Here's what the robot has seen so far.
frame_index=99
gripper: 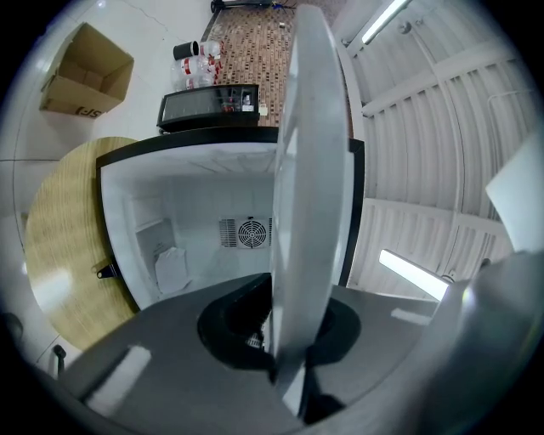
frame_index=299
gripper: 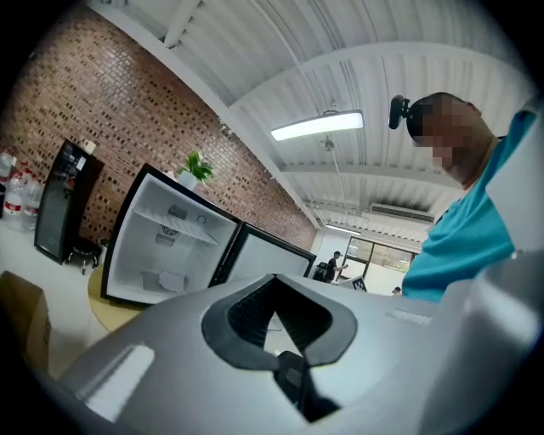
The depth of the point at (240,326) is 0.066m.
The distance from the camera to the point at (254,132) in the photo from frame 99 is 0.120m.
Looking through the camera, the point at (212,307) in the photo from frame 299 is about 0.057m away.
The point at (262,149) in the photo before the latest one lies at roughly 0.143m from the camera.
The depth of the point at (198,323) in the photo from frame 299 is 0.045m.
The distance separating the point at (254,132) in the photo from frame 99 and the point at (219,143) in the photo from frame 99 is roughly 0.038m.
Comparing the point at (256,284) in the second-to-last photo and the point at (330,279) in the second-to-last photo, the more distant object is the point at (256,284) in the second-to-last photo.
